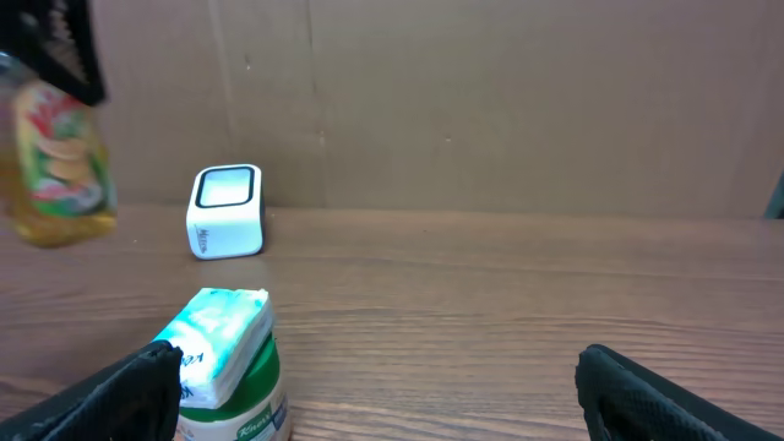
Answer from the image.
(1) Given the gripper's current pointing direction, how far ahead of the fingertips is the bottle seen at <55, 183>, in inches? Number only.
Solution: 6.7
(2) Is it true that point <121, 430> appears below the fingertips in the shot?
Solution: yes
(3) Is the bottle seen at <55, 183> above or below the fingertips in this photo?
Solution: above
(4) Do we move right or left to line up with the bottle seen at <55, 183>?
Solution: left
